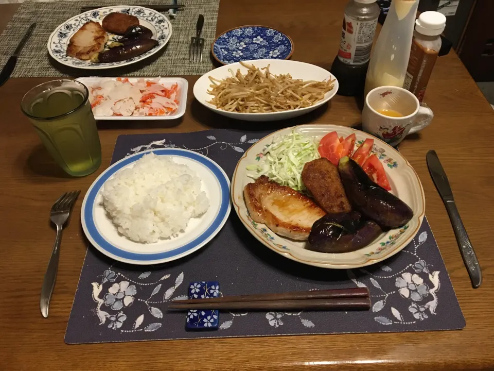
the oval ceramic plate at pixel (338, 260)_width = 0.234 meters
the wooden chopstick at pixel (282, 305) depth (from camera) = 0.528 meters
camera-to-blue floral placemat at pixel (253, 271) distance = 0.568 meters
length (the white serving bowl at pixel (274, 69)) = 0.240 meters
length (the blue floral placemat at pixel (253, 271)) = 0.430 meters
